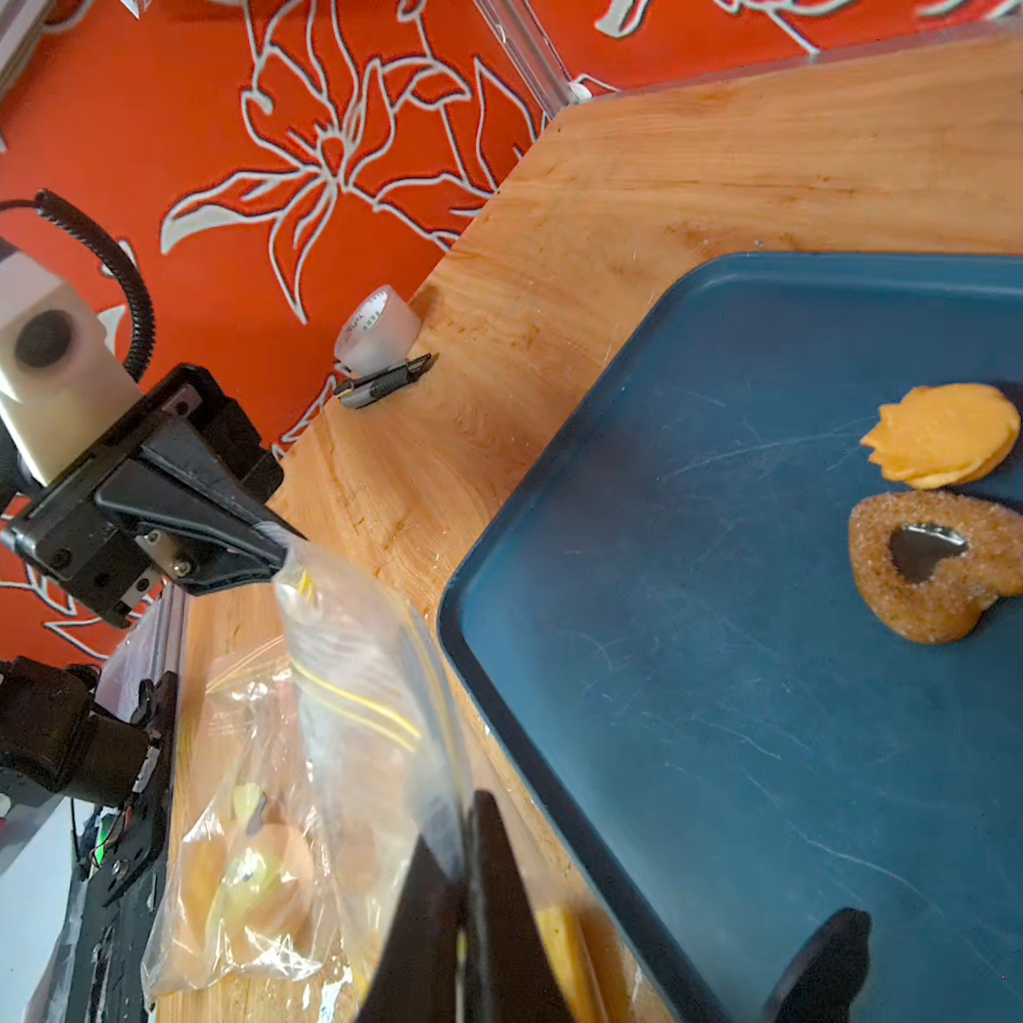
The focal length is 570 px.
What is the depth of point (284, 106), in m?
0.62
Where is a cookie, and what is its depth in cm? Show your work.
Position in the image: (947, 558)
Opposite edges: (952, 494), (952, 640)
Apparent size = 640 - 494 = 146 px
Actual size: about 4.5 cm
Depth = focal length * actual size / apparent size = 570 * 4.5 / 146 = 17.6 cm
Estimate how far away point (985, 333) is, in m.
0.22
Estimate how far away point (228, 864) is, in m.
0.37
